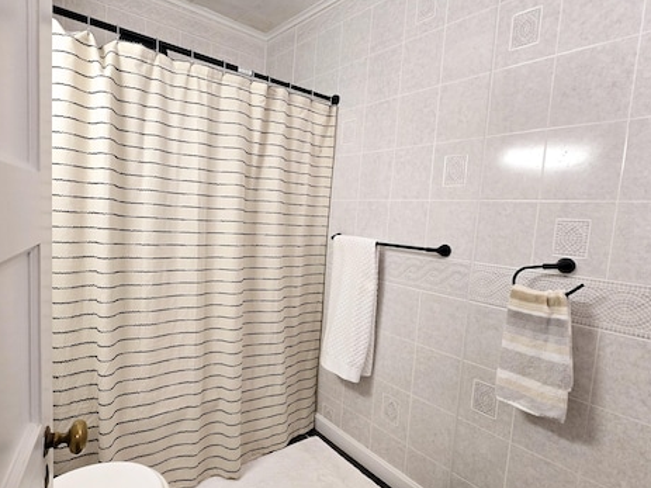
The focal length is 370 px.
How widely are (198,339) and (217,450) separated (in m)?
0.56

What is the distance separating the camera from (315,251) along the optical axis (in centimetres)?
201

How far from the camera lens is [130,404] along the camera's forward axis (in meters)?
1.37

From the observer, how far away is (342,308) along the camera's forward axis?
180 cm

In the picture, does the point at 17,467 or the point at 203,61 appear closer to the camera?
the point at 17,467

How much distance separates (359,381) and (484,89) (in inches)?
53.4

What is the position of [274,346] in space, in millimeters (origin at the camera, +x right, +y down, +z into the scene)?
(-263, 516, 1797)

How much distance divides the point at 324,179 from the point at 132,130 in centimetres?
98

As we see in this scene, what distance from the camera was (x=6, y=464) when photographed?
37cm

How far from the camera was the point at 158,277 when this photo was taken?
140cm

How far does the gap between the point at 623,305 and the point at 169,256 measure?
4.94ft

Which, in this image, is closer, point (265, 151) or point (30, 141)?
point (30, 141)

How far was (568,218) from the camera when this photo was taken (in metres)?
1.25

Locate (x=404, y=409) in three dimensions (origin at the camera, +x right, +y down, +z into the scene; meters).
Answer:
(0.34, 0.74, 1.66)

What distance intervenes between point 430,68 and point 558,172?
66 cm

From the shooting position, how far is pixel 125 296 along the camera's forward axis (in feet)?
4.41

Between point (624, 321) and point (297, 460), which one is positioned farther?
point (297, 460)

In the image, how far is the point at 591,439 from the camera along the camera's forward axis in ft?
3.93

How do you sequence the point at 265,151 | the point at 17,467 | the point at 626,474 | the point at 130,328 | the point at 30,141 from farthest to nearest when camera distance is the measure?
the point at 265,151 > the point at 130,328 > the point at 626,474 > the point at 30,141 > the point at 17,467

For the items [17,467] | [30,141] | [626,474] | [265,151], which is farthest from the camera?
[265,151]

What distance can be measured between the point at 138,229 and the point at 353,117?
117cm

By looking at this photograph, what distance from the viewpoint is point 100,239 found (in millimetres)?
1245

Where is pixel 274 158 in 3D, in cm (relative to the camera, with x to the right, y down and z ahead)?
(-25, -40, 174)
